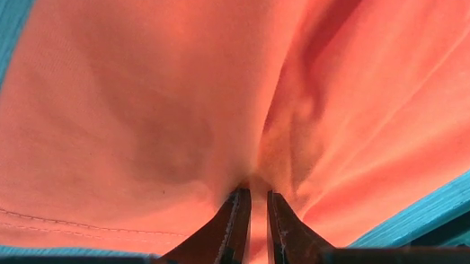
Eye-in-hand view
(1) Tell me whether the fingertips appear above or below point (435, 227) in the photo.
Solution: In the photo, the fingertips are above point (435, 227).
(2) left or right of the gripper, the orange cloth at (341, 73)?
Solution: Looks like right.
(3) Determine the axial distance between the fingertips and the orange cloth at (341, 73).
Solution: Approximately 0.3 in.
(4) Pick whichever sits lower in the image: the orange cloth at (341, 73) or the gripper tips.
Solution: The gripper tips are lower in the image.
